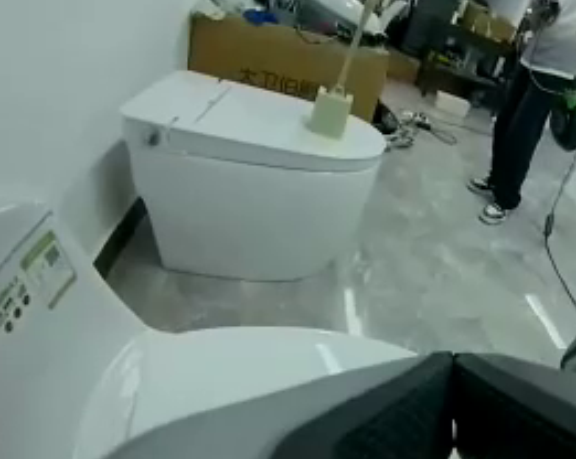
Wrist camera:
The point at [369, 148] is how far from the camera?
890 mm.
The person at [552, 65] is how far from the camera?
1141 mm.
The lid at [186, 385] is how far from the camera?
404 mm.
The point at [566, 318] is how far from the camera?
1008 mm.
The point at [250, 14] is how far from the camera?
1270 mm.
